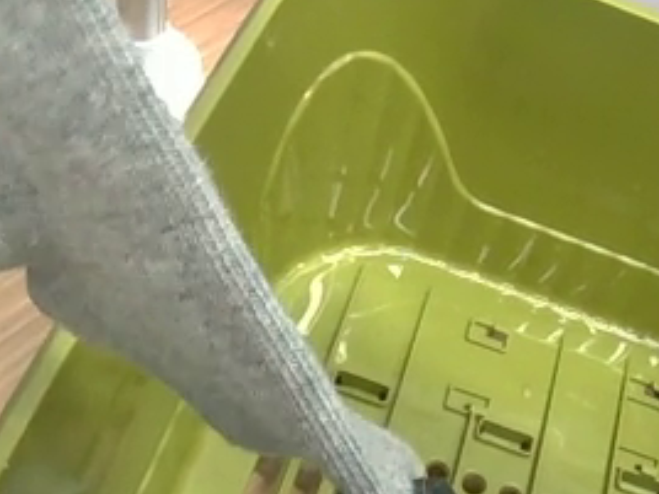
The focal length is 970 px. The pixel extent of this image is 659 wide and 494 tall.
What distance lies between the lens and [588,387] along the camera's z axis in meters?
0.412

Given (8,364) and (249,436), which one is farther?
(8,364)

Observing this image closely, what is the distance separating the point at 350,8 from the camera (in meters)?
0.340

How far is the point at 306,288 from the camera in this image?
0.420 metres

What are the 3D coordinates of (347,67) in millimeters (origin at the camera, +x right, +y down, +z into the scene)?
(7, -63, 359)

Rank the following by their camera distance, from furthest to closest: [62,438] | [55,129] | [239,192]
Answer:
[239,192] > [62,438] > [55,129]

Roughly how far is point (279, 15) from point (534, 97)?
0.113 meters

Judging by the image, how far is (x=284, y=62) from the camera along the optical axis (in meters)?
0.327

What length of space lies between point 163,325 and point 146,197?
2.0 centimetres

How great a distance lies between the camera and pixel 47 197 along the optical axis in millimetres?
134

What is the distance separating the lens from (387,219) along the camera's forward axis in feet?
1.401

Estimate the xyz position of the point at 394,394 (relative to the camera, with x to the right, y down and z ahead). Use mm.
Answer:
(27, 61, 396)

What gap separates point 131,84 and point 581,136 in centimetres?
28.9

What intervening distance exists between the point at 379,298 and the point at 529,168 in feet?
0.280

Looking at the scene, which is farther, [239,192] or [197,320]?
[239,192]

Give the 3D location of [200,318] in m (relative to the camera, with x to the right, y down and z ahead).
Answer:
(-0.017, 0.010, 0.128)

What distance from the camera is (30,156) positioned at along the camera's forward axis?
0.428 ft

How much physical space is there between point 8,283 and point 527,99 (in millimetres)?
229

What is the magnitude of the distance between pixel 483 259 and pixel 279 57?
156 mm

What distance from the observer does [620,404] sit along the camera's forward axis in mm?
409

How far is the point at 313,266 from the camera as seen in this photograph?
0.426 m

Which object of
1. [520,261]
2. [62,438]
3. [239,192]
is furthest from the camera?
[520,261]

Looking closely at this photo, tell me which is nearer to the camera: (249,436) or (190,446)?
(249,436)
